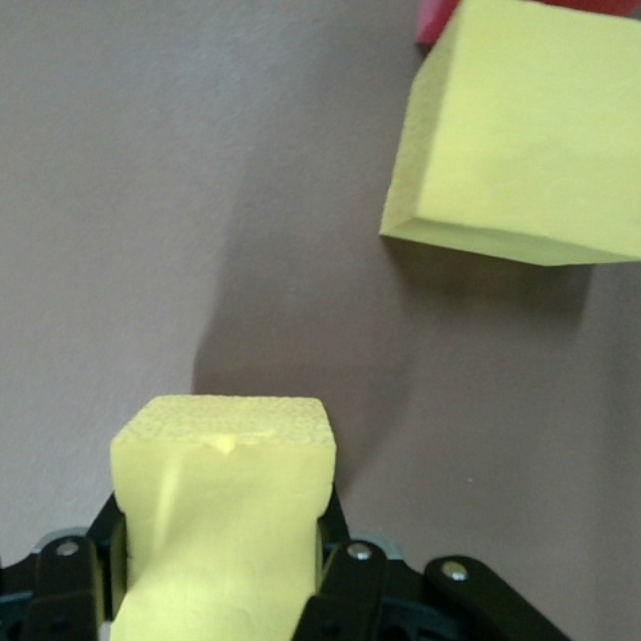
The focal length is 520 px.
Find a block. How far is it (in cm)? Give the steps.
Pixel: (223, 477)
Edge pixels: (126, 518), (317, 518)
Size in pixels = 317 - 126 = 191 px
Real size ≈ 4.9 cm
Depth = focal length * real size / size in pixels = 520 * 4.9 / 191 = 13.3 cm
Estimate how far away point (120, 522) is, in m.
0.132
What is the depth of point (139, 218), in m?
0.202
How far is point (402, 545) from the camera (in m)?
0.205
